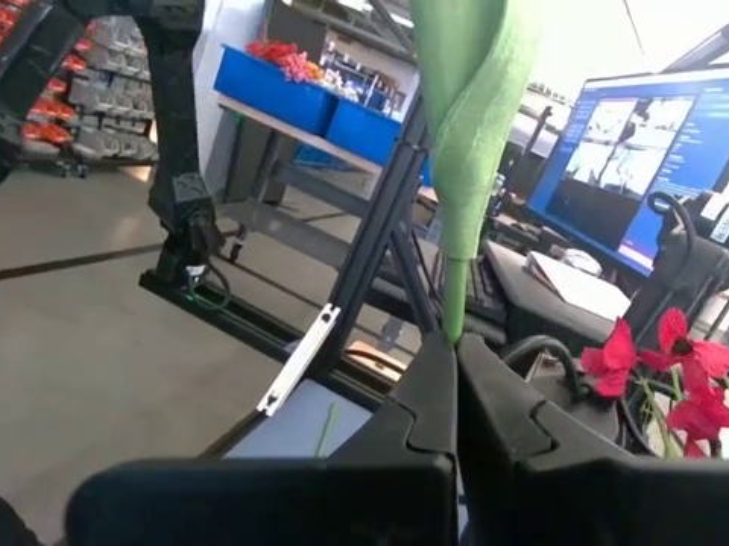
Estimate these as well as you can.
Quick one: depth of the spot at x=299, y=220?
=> ~122.4 inches.
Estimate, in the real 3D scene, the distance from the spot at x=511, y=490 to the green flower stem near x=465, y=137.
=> ~2.5 inches.
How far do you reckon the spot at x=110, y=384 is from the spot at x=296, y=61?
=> ~59.8 inches.
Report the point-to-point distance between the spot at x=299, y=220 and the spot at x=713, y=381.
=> ~118.1 inches.
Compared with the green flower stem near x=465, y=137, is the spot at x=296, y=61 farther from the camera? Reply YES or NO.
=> YES.
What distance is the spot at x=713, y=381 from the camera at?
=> ~7.0 inches.
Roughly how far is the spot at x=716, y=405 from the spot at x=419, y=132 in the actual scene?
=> ~17.6 inches.
